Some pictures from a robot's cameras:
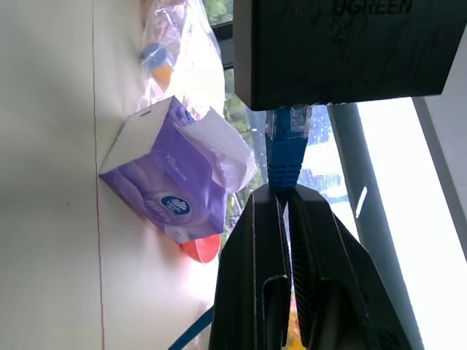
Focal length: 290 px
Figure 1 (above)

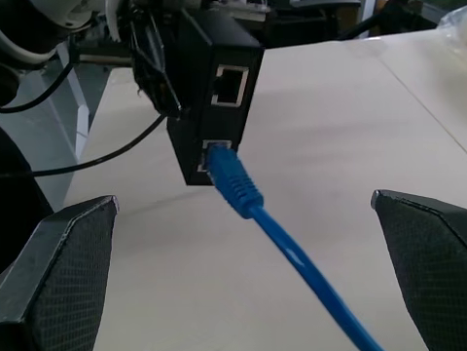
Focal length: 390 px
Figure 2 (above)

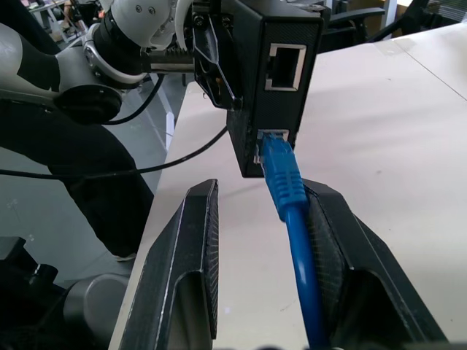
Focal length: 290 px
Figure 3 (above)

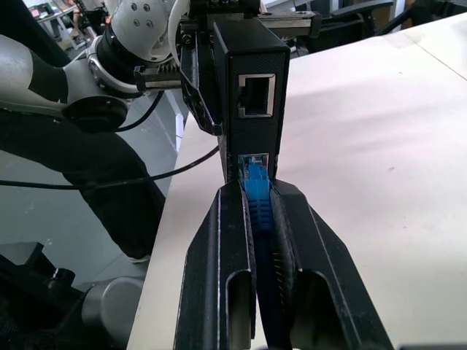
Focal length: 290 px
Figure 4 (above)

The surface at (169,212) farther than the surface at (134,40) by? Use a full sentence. The front-to-back separation from the surface at (134,40) back to the surface at (169,212) is 7.0 centimeters.
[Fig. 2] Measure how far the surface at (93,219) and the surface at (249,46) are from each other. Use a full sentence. The real-world distance between the surface at (93,219) and the surface at (249,46) is approximately 8.6 centimeters.
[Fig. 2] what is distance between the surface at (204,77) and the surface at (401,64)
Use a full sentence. The straight-line distance between the surface at (204,77) and the surface at (401,64) is 49.2 centimeters.
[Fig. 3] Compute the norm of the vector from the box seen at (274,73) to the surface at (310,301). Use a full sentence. Going straight from the box seen at (274,73) to the surface at (310,301) covers 7.4 centimeters.
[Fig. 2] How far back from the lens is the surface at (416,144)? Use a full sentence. As far as I can tell, the surface at (416,144) is 40.9 centimeters from the camera.
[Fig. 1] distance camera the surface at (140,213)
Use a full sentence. The depth of the surface at (140,213) is 26.8 centimeters.
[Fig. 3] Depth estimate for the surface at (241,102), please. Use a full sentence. From the lens, the surface at (241,102) is about 11.6 centimeters away.
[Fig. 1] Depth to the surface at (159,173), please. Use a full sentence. The surface at (159,173) sits 23.4 centimeters from the camera.
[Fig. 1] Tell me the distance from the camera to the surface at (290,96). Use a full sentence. The distance between the lens and the surface at (290,96) is 6.7 centimeters.
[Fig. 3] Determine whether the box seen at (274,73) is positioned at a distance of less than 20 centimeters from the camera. yes
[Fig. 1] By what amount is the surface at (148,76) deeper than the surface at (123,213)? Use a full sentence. Behind the surface at (123,213), at a greater camera distance, sits the surface at (148,76), by 9.4 centimeters.
